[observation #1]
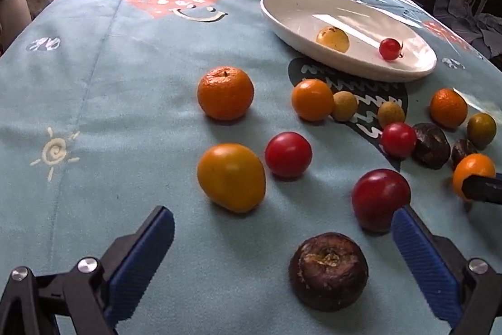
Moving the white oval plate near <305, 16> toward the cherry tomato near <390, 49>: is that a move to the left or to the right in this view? right
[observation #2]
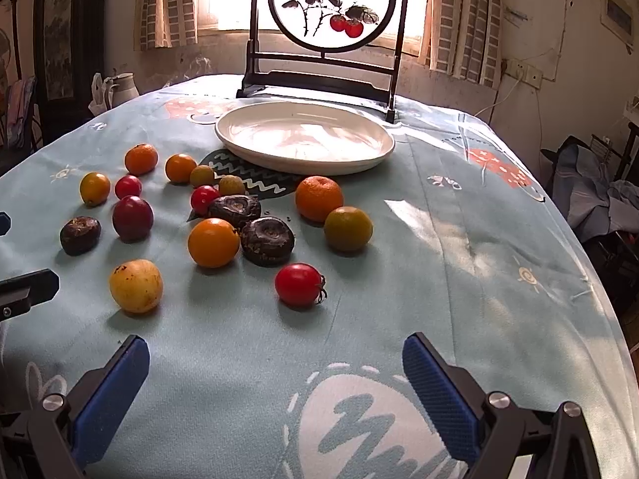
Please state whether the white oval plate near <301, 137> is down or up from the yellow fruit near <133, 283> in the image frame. up
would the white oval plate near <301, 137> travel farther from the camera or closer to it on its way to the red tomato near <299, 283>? closer
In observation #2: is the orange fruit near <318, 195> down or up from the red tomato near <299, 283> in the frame up
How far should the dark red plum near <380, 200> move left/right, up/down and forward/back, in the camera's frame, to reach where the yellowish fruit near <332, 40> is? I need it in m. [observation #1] left by 0.001, up by 0.139 and forward by 0.143
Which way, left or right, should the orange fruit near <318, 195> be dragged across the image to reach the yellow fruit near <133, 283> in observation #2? left
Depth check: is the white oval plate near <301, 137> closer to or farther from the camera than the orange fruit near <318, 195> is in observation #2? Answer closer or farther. farther
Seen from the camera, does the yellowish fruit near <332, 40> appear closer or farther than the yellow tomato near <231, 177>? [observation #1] farther
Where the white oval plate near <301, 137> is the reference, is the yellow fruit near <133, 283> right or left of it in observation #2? left
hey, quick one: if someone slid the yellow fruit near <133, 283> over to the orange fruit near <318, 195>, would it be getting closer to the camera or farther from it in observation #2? farther
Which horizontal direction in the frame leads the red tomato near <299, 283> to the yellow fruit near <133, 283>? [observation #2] left
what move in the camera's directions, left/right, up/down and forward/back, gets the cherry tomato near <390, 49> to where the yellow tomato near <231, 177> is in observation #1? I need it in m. left by 0.169, down by 0.130 and back by 0.194
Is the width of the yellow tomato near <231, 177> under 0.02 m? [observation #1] nope
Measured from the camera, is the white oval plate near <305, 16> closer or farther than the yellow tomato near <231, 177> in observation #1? farther
